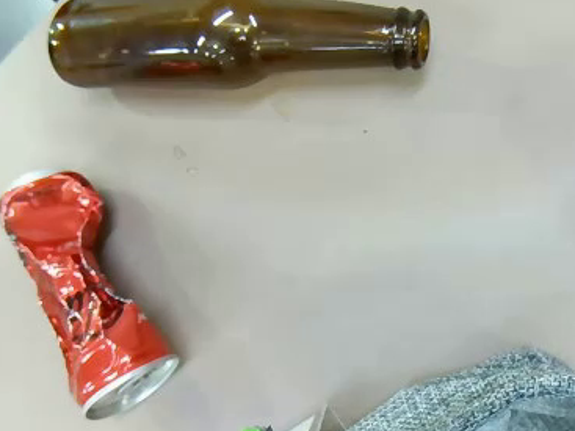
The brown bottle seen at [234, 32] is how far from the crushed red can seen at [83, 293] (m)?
Around 0.134 m.
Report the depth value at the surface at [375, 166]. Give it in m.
Around 0.255 m.
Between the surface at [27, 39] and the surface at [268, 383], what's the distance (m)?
Around 0.284 m.
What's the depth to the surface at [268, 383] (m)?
Around 0.253 m.
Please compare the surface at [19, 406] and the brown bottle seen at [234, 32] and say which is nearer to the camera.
The brown bottle seen at [234, 32].
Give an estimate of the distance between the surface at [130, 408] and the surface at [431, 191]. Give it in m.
Around 0.184 m.
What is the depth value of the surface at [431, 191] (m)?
Around 0.244 m.
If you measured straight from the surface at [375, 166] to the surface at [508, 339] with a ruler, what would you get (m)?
Around 0.097 m.
